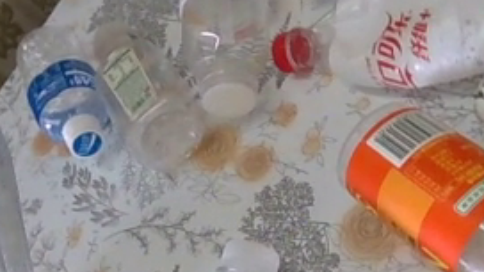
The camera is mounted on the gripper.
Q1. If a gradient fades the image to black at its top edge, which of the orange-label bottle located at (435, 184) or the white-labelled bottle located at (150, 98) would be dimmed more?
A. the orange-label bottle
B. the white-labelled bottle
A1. B

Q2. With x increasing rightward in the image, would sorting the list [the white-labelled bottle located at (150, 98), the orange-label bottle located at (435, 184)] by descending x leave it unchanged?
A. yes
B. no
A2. B

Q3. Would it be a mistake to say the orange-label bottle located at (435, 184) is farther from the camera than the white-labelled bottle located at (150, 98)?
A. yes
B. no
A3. A

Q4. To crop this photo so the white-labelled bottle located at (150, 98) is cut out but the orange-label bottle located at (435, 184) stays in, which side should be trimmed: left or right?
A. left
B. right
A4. A

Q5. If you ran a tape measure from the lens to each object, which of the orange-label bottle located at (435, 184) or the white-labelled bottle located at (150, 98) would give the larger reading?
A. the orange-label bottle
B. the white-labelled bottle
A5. B

